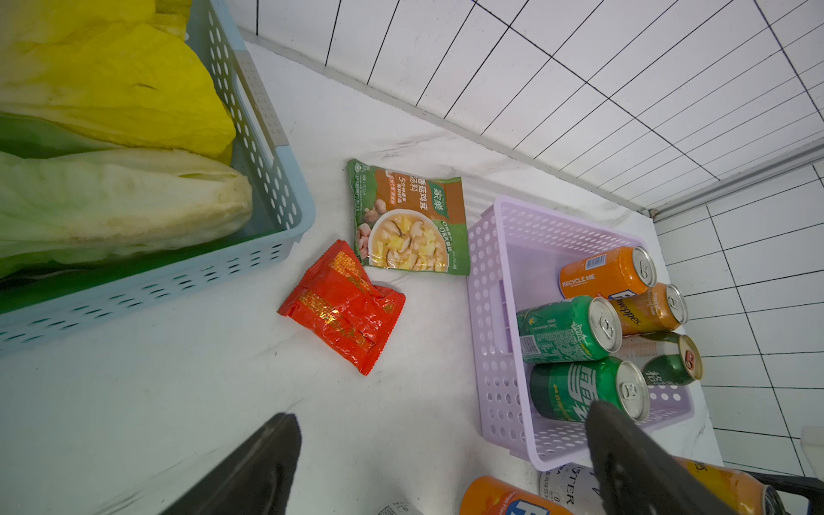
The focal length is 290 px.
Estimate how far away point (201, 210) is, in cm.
18.7
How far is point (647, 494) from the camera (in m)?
0.066
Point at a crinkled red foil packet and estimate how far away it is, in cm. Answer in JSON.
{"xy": [350, 310], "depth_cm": 26.8}
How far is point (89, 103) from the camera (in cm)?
17.0
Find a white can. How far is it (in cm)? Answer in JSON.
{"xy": [568, 485], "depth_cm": 30.4}
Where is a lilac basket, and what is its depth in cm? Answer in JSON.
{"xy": [525, 240], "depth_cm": 42.5}
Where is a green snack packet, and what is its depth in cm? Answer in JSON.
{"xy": [410, 215], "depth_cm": 34.4}
